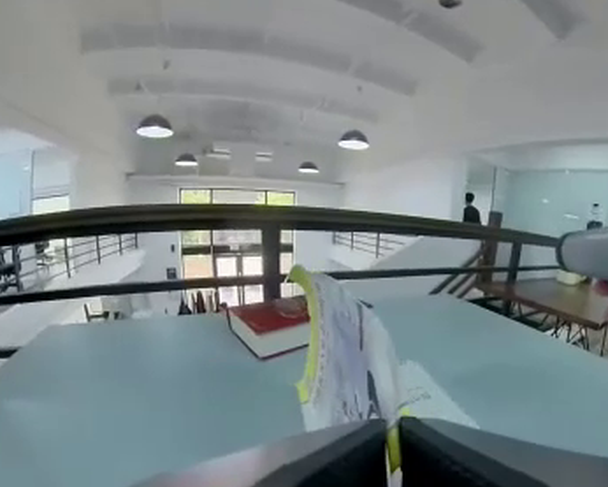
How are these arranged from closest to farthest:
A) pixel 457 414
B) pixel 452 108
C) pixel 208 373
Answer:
1. pixel 457 414
2. pixel 208 373
3. pixel 452 108

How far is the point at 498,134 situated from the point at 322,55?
2.90 meters

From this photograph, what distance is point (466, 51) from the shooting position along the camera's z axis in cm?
300.5

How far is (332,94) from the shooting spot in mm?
5061

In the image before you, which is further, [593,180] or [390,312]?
[593,180]

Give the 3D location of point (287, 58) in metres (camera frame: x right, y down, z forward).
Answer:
(-0.403, -2.845, 3.971)

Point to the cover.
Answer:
(334, 356)

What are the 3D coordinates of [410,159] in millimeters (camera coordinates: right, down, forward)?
(1913, -1667, 4760)

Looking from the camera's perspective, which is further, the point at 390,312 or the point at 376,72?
the point at 376,72

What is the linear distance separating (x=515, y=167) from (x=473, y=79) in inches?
75.78

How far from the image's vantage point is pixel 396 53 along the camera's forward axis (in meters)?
3.55

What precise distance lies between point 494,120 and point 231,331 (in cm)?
406.4

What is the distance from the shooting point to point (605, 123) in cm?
152.9

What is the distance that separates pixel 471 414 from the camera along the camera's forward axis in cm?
25.6

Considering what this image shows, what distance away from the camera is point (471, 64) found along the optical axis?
10.477 feet

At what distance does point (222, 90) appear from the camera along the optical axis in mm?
4853

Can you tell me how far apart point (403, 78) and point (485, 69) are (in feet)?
4.82

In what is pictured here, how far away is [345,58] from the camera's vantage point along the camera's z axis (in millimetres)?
3984
